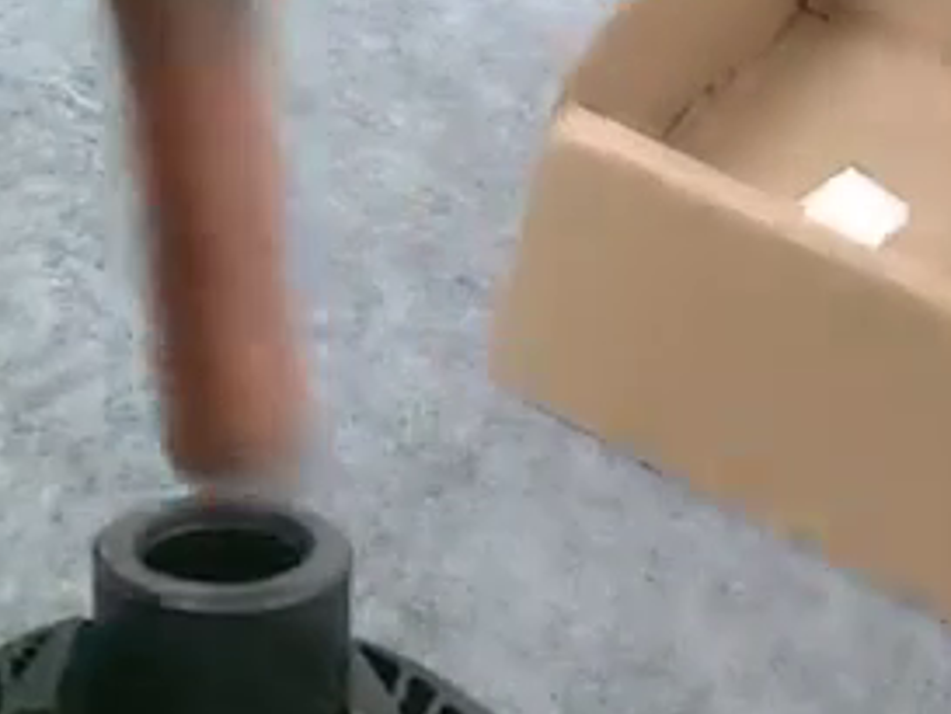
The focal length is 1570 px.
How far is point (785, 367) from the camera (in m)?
0.286
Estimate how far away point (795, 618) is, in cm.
29.8
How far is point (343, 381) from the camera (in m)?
0.327
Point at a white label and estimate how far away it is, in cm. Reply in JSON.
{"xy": [865, 200], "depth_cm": 37.7}
